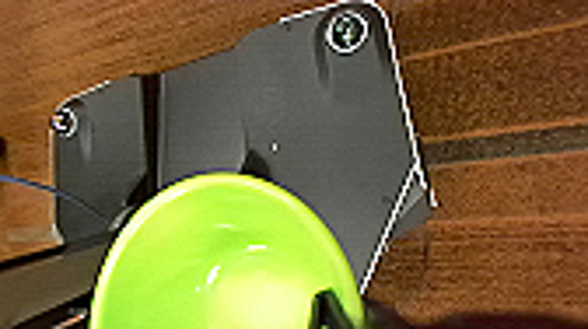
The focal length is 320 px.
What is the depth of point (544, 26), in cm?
59.3
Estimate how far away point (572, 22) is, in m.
0.58
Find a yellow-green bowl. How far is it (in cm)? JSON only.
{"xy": [229, 257], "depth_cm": 17.3}
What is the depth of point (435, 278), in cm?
63.3
